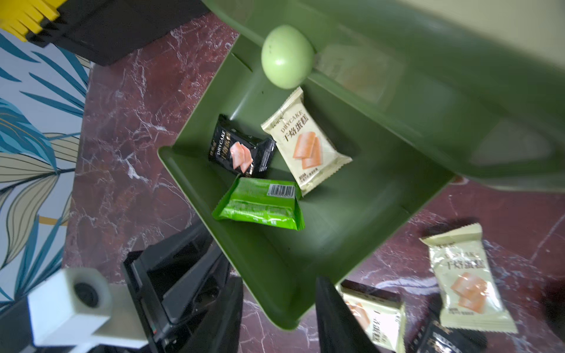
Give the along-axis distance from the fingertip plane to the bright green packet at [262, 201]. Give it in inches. Roughly 3.3 in
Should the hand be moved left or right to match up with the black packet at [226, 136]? Left
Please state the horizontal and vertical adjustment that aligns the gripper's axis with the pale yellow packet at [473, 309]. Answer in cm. 18.7 cm right; 10.6 cm down
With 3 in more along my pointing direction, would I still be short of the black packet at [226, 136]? Yes
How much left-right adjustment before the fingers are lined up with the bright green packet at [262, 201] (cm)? 1.5 cm left
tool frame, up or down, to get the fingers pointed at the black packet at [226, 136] Up
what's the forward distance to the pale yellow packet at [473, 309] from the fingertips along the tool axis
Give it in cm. Roughly 5.5 cm
